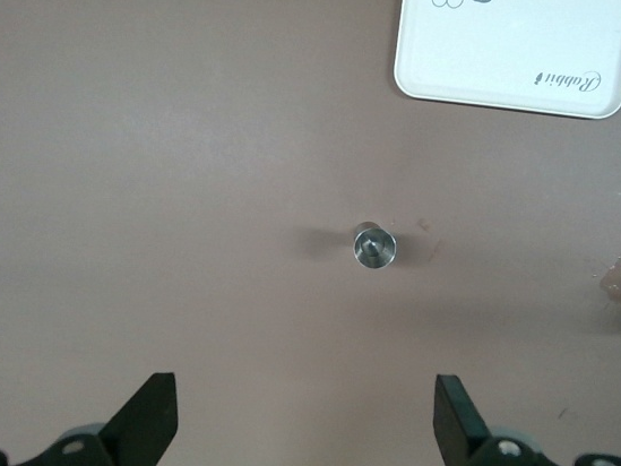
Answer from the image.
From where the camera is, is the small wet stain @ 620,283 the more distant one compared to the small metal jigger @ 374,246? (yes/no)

yes

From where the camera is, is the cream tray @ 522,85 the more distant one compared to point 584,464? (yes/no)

yes

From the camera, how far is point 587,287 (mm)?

~594 millimeters

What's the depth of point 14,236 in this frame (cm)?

~63.5 centimeters

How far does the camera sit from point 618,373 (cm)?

~60.4 centimeters

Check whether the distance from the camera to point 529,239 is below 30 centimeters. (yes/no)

no

